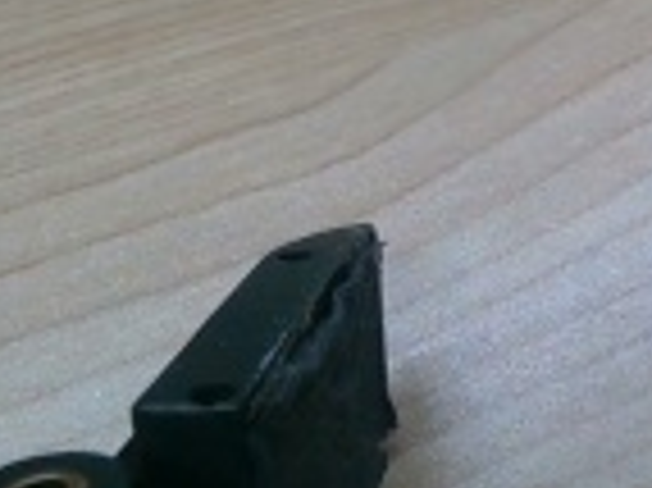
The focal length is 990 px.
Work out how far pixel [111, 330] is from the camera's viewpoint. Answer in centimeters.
Approximately 12.3 cm.
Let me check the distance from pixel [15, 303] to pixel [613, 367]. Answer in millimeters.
Close to 70 mm.
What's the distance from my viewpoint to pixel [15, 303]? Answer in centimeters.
It's about 12.8 cm away.
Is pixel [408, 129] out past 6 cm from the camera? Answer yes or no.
Yes.
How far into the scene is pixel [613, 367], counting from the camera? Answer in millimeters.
It's 106 mm away.
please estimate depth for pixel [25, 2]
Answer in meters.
Close to 0.154 m.
